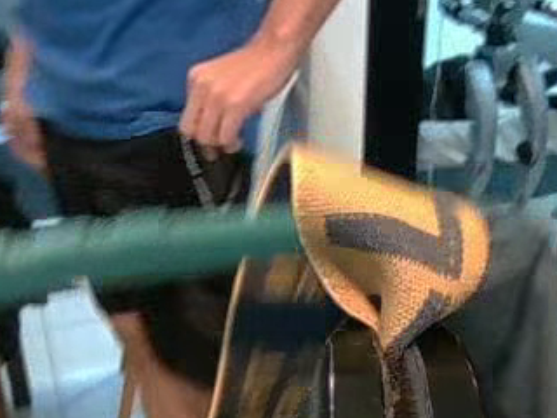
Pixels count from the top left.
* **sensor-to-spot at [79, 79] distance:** 710 millimetres
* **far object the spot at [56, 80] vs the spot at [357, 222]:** the spot at [56, 80]
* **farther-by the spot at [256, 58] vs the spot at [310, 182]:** 536 millimetres
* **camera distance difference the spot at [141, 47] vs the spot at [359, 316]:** 595 millimetres
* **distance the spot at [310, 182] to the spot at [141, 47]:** 626 millimetres
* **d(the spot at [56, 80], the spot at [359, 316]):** 700 millimetres
